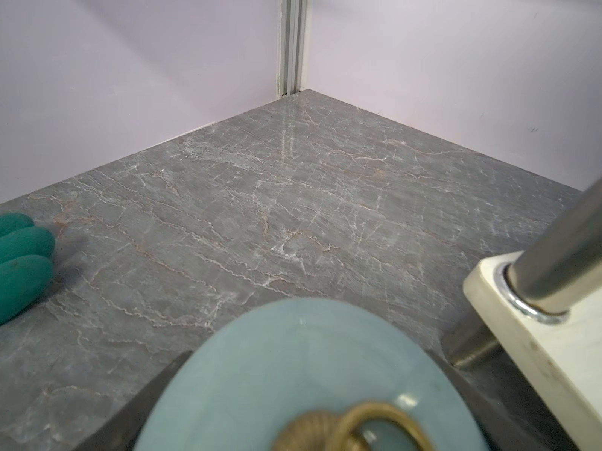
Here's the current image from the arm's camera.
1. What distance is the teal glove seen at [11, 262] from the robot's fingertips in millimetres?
180 millimeters.
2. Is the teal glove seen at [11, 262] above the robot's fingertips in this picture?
Yes.
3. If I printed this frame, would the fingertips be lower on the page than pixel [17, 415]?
No.
